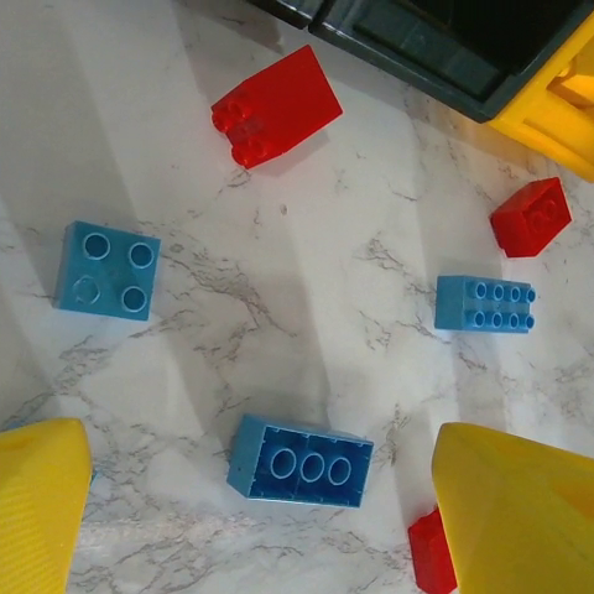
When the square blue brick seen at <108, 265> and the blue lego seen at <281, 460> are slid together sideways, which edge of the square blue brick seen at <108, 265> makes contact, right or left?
right
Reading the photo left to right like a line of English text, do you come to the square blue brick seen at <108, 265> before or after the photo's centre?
before
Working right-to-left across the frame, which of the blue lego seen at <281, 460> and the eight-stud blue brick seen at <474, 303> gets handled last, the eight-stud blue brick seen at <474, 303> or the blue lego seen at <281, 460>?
the blue lego
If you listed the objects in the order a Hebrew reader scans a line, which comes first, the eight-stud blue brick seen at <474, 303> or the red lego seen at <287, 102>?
the eight-stud blue brick
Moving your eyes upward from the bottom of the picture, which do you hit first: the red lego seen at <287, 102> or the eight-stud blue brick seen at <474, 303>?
the eight-stud blue brick
